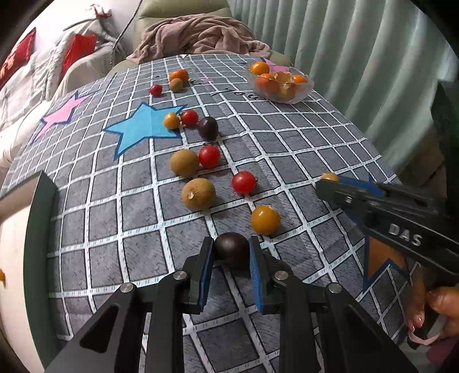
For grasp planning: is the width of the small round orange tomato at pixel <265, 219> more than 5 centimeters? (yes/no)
no
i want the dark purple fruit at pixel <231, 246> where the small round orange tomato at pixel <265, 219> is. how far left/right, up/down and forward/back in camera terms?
2.5 centimeters to the right, 1.4 centimeters up, 2.2 centimeters forward
